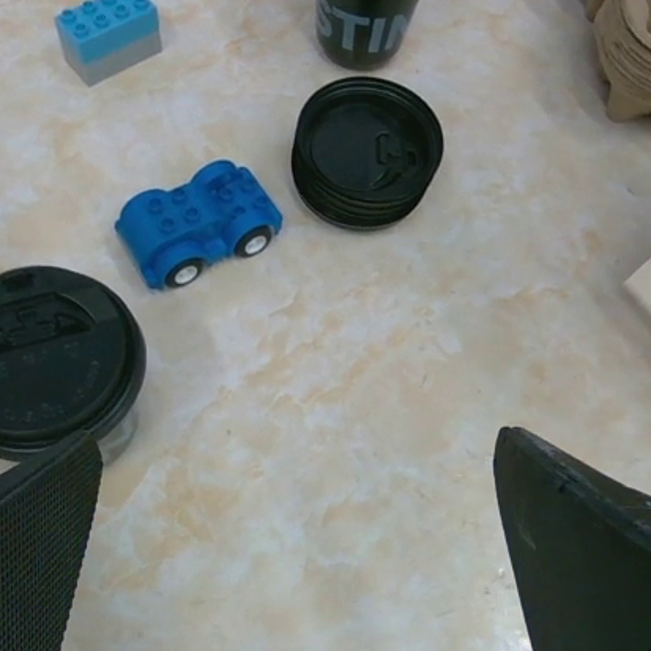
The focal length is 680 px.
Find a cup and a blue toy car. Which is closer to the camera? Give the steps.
Cup: pixel (361, 49), depth: about 49.0 cm
Blue toy car: pixel (185, 226), depth: about 40.2 cm
Comparison: 40.2 < 49.0
Answer: blue toy car
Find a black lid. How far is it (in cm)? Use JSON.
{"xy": [41, 347], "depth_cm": 29.4}
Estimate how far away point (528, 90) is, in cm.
52.2
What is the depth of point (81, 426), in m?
0.286
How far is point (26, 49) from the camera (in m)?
0.501
